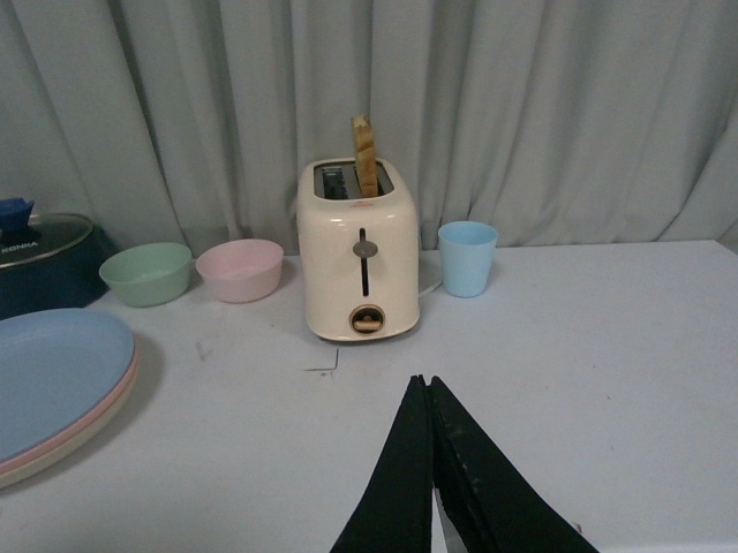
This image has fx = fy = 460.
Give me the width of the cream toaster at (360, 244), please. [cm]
12.6 centimetres, roughly.
